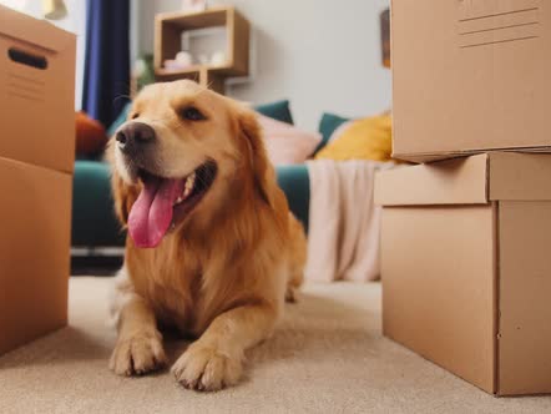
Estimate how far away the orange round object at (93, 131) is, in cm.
322.1
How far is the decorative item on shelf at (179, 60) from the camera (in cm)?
420.3
